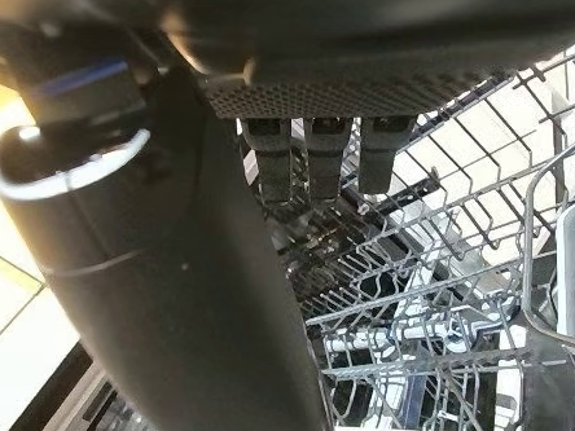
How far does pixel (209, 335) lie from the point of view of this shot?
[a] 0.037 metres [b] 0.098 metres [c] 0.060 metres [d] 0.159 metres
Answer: c
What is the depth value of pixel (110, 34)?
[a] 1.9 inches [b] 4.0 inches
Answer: a
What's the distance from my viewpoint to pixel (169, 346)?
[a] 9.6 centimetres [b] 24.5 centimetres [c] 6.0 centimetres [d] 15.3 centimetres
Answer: c
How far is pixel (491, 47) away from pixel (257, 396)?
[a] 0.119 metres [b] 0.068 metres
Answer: b
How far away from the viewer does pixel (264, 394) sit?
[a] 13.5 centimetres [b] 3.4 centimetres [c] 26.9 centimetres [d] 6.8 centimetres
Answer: d
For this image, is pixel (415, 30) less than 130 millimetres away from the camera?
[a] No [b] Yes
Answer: b
